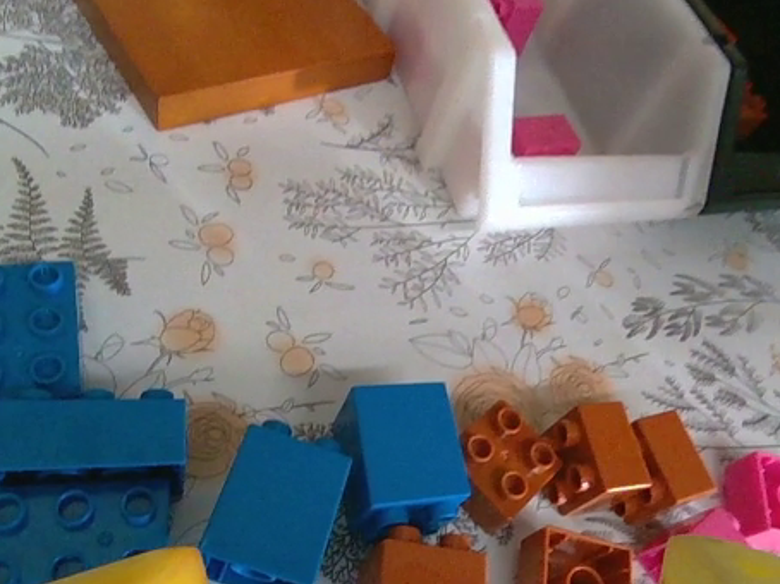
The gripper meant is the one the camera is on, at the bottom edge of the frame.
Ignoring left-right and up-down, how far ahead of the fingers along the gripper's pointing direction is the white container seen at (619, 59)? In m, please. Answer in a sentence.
The along-axis distance from the fingertips to the white container seen at (619, 59) works out to 0.294m.
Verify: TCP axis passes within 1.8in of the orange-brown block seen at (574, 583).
No
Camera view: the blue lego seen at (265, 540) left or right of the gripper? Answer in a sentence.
The lateral correction needed for the blue lego seen at (265, 540) is to the left.
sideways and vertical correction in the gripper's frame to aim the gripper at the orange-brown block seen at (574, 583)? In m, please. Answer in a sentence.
To center the orange-brown block seen at (574, 583) on the tool axis, the gripper moves 0.047m to the right and 0.095m down.
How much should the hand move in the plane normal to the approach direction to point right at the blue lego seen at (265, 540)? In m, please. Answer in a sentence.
The in-plane displacement from the gripper axis to the blue lego seen at (265, 540) amounts to 0.043m to the left and 0.055m down.
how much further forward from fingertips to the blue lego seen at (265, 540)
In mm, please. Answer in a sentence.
The remaining forward travel before the fingers are even with the blue lego seen at (265, 540) is 66mm.
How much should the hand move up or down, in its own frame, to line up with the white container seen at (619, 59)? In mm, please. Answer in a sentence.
The up/down move of the end effector in its own frame that lines it up with the white container seen at (619, 59) is 48mm up.
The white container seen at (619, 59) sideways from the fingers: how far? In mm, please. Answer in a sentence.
To be in line with the white container seen at (619, 59), the fingertips should slide 97mm to the right.
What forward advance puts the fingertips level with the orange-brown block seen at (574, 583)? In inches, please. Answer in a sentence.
Along the gripper's pointing direction, the orange-brown block seen at (574, 583) lies ahead of the fingertips by 3.5in.
